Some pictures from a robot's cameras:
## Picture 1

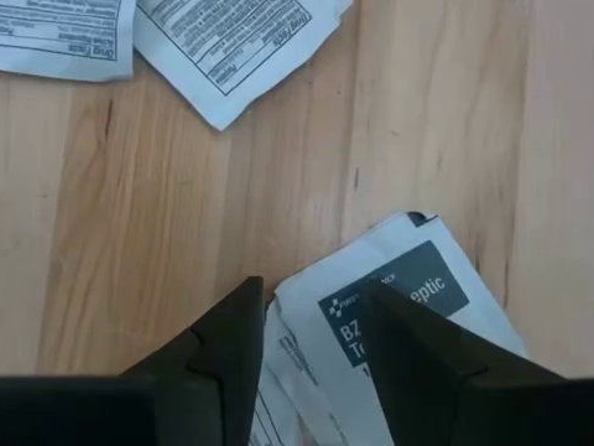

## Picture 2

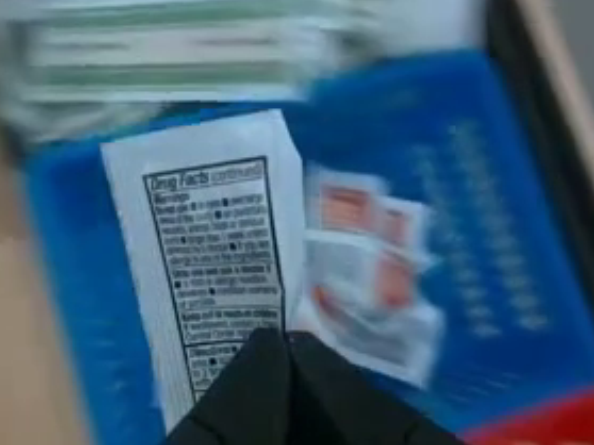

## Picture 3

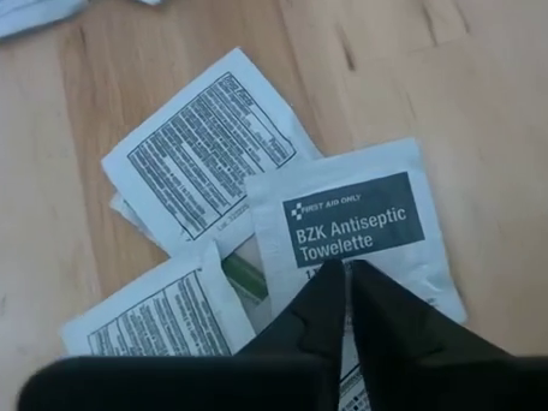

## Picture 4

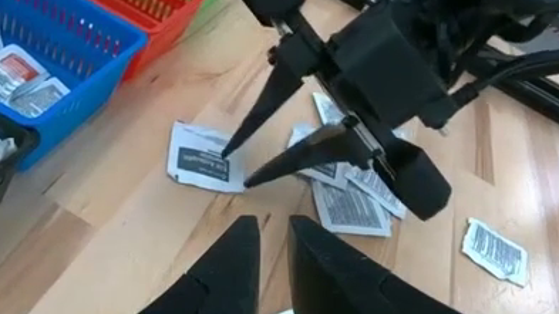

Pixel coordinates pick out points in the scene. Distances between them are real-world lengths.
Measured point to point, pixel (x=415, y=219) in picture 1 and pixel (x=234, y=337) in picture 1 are 2.7in apart.
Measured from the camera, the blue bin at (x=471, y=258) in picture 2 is 10.3in away.
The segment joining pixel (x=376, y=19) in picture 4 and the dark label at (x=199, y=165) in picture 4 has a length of 5.7in.
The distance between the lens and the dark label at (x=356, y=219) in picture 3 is 4.3in.
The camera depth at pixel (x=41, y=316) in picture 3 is 5.0in.
